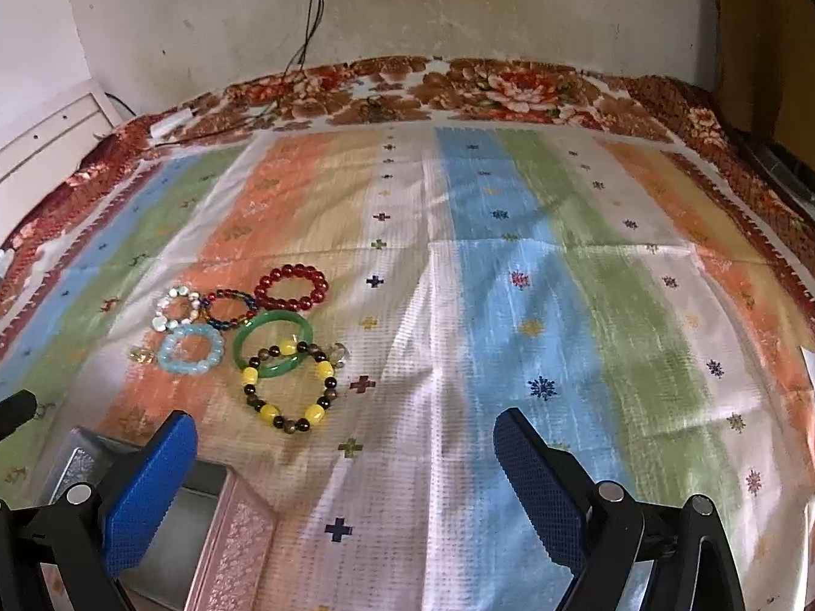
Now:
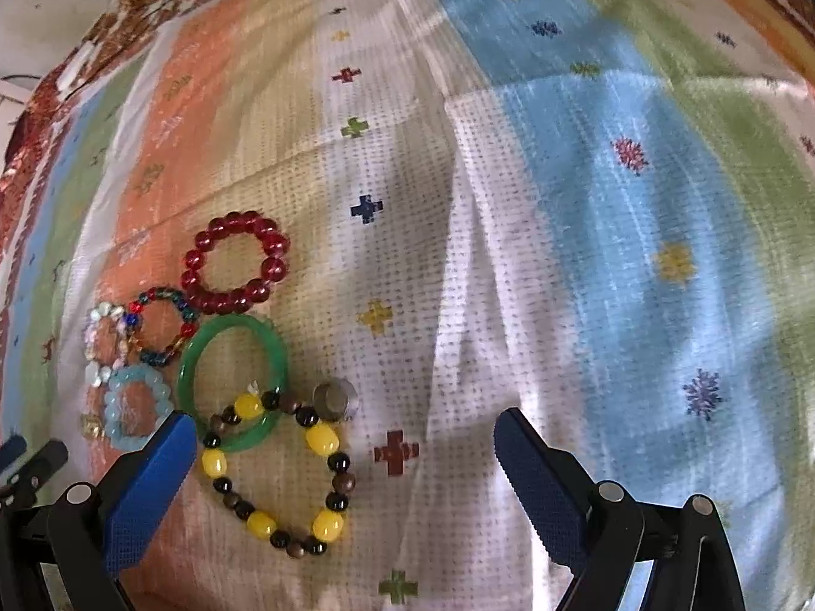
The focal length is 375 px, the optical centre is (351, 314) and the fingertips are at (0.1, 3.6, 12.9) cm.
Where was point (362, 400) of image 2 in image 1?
[350, 360]
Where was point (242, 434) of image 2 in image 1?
[274, 366]
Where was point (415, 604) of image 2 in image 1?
[359, 457]
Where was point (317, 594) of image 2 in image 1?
[294, 455]
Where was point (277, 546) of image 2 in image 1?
[275, 425]
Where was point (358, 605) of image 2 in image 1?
[321, 461]
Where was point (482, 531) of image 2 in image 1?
[404, 418]
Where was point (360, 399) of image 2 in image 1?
[349, 359]
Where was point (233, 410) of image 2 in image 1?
[276, 347]
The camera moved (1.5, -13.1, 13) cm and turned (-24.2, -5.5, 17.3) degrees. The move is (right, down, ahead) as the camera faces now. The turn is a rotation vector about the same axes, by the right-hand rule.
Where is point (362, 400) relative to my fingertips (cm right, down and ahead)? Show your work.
In image 1: (350, 360)
Lens distortion: small
Without the rotation = (350, 360) rotated by (24.2, 5.5, -17.3) degrees = (376, 192)
Parallax in y = 192 - 400 = -208 px
Pixels from centre = 192 - 314 = -122 px
Depth = (focal length * move down - pixels from centre * move ahead) / parallax = (375 * (-13.1) - (-122) * 13) / (-208) = (-4912.5 - (-1586)) / (-208) = -3326.5 / (-208) = 16.0 cm
Right of the camera = (x - centre x) * depth / focal length = (362 - 351) * 16.0 / 375 = 0.5 cm
Down from the camera = (y - centre y) * depth / focal length = (400 - 314) * 16.0 / 375 = 3.7 cm
Offset = (right, down, depth) - fingertips = (0.5, 3.7, 16.0) - (0.1, 3.6, 12.9) = (0.4, 0.1, 3.1) cm
Is that point where the fingertips would close? no
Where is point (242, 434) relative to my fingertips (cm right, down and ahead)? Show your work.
In image 1: (274, 366)
Lens distortion: small
Without the rotation = (274, 366) rotated by (24.2, 5.5, -17.3) degrees = (304, 223)
Parallax in y = 223 - 434 = -211 px
Pixels from centre = 223 - 314 = -91 px
Depth = (focal length * move down - pixels from centre * move ahead) / parallax = (375 * (-13.1) - (-91) * 13) / (-211) = (-4912.5 - (-1183)) / (-211) = -3729.5 / (-211) = 17.7 cm
Right of the camera ≈ -5.6 cm
Down from the camera ≈ 6.1 cm
Offset = (right, down, depth) - fingertips = (-5.6, 6.1, 17.7) - (0.1, 3.6, 12.9) = (-5.7, 2.5, 4.8) cm
Is that point where the fingertips would close? no
